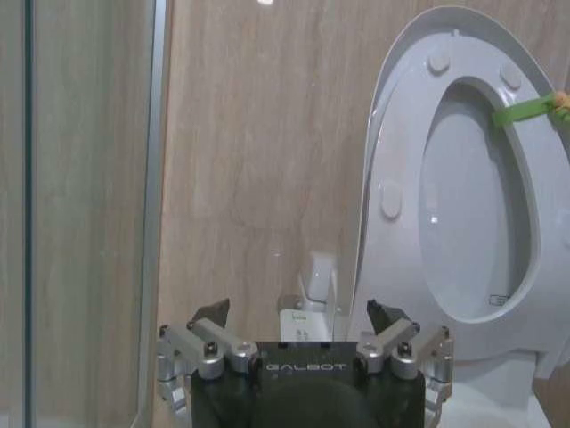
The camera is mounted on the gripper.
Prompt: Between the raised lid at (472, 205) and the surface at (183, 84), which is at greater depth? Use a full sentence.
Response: In this photo, of the raised lid at (472, 205) and the surface at (183, 84), the more distant one is the surface at (183, 84).

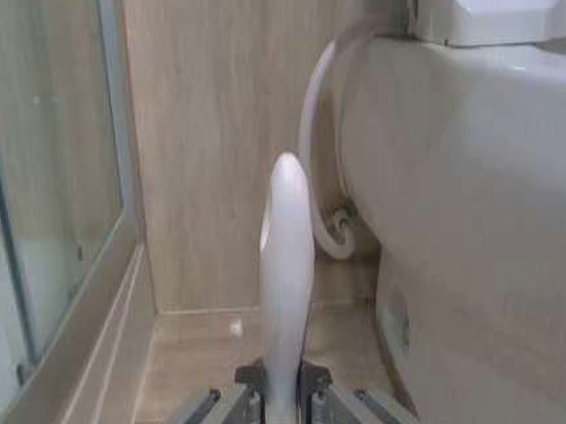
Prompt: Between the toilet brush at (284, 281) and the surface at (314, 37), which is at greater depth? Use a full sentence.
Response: In this photo, of the toilet brush at (284, 281) and the surface at (314, 37), the more distant one is the surface at (314, 37).

